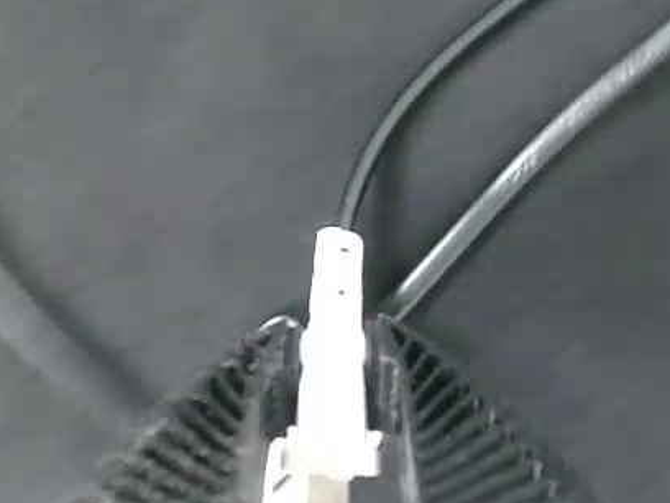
(1) Please estimate how far the black table at (64, 63) lies from the white plug at (329, 398).
Solution: 0.072 m.
(2) From this vantage point, how far off is the black table at (64, 63)?
Solution: 0.130 m.
(3) Can you tell how far the white plug at (329, 398) is from the camera?
Solution: 0.119 m.
(4) Depth to the spot at (156, 2), please.
Solution: 0.127 m.
